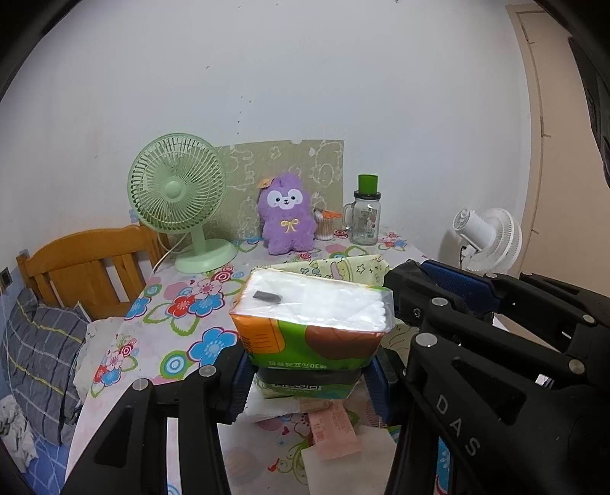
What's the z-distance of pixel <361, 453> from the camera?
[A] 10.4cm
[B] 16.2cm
B
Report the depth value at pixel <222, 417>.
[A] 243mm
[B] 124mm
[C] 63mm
C
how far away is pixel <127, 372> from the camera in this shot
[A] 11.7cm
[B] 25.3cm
B
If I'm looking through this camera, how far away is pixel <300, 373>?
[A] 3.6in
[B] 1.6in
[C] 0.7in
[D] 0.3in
A
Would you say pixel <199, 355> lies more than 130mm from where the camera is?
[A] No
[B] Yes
B
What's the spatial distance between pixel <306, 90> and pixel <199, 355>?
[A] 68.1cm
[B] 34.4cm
A
